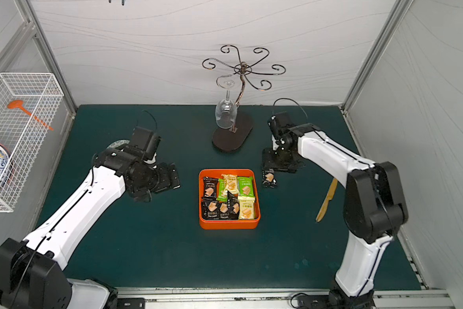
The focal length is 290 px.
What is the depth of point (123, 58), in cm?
108.2
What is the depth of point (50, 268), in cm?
39.6
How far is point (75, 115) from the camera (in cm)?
123.8
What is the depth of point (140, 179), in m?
0.604
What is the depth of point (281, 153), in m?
0.798
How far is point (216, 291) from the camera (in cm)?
80.5
